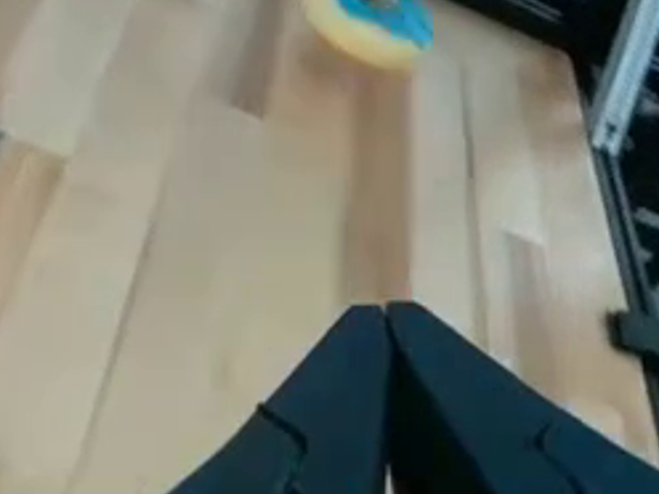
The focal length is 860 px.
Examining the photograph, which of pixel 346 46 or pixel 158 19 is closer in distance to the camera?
pixel 158 19

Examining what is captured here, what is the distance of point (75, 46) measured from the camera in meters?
0.442

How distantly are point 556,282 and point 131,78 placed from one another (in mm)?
261

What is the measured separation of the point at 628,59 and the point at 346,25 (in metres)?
0.238

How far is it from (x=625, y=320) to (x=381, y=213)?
0.495 feet

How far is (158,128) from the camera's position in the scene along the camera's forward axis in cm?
43.0

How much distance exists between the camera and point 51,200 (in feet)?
1.226

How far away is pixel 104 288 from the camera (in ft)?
1.175

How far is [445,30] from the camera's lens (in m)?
0.623

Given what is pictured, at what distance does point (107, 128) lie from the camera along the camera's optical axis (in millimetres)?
415

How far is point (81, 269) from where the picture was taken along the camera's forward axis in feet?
1.176

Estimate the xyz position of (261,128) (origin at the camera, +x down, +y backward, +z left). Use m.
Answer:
(-0.065, -0.465, 0.037)

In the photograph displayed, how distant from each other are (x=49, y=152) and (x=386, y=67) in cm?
23.3

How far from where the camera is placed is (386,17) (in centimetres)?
52.6

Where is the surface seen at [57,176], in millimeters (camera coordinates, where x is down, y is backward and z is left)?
(-32, -384, 123)

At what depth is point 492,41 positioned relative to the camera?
0.642 metres

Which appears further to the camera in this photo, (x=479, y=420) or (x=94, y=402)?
(x=94, y=402)

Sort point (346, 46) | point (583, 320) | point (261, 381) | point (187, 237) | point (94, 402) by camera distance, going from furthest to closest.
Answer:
point (346, 46) → point (583, 320) → point (187, 237) → point (261, 381) → point (94, 402)

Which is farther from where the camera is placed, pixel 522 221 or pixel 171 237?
pixel 522 221

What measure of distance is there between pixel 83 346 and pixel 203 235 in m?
0.085

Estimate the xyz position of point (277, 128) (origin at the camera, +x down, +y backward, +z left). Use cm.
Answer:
(-6.5, -47.1, 2.9)

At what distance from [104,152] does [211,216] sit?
5.9cm

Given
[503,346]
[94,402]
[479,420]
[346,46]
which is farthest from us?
[346,46]
